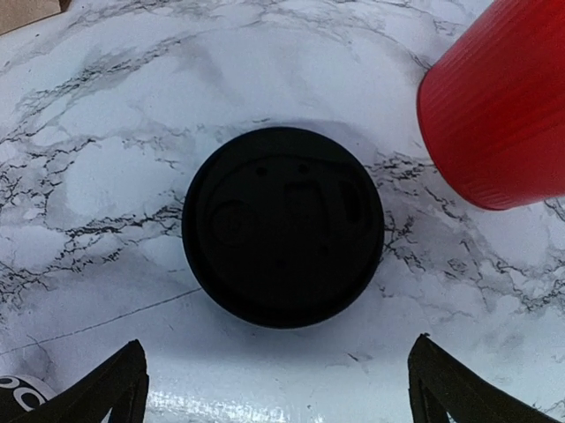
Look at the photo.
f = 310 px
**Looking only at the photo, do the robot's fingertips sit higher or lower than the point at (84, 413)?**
higher

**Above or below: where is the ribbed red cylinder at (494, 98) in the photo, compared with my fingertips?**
above

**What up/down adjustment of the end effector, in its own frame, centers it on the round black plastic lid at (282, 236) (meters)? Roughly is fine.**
up 0.03 meters

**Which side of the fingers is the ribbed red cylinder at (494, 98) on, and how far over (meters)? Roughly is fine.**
right 0.09 meters

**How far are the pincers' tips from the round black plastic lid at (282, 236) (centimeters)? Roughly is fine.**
about 5 centimeters

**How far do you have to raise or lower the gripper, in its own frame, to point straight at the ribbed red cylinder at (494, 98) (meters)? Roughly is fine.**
up 0.09 meters

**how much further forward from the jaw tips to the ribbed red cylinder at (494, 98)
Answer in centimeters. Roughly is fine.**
about 5 centimeters

